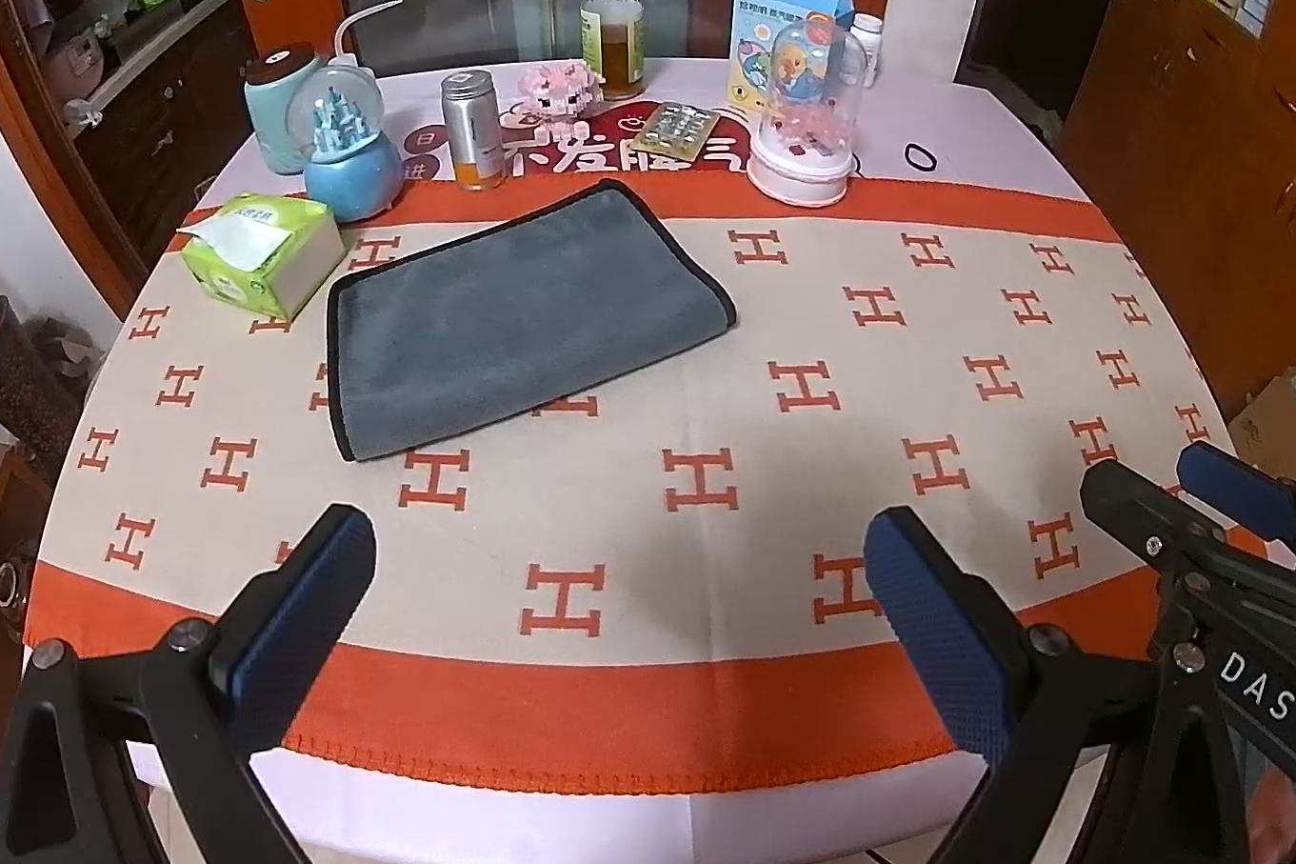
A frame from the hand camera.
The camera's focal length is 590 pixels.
which is longer irl, the pink toy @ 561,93 or the grey towel @ 455,338
Format: JSON
=> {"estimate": "grey towel"}
If you start at the grey towel @ 455,338 and move toward the pink toy in the picture, do you go down or up? Format: JSON
=> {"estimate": "up"}
